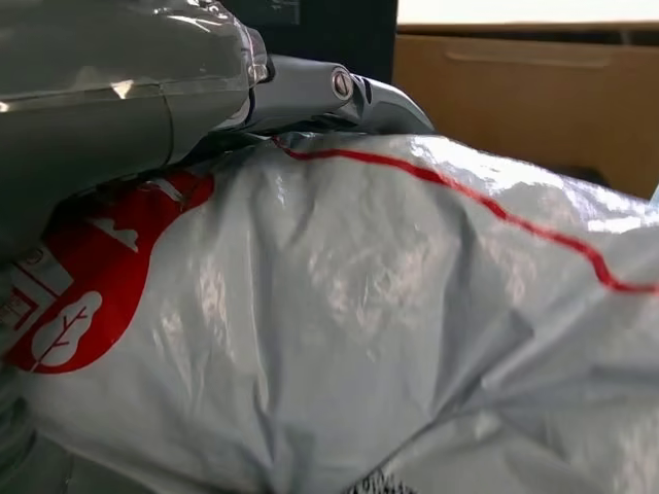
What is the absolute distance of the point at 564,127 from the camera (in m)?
0.33

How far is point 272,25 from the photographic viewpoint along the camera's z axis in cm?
25.4

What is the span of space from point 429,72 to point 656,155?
0.563ft

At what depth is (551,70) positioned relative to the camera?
312mm

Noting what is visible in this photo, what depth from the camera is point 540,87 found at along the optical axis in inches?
12.54

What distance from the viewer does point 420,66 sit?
1.074 ft

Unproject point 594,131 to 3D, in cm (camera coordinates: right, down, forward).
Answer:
(19.1, -8.3, 32.2)

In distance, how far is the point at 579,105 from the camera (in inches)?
12.51

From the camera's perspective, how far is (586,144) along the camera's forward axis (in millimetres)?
327

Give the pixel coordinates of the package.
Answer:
(374, 341)

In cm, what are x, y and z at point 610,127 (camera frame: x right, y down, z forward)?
(19.9, -8.5, 31.9)

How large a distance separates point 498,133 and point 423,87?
0.218 feet

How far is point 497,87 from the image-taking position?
1.063 feet
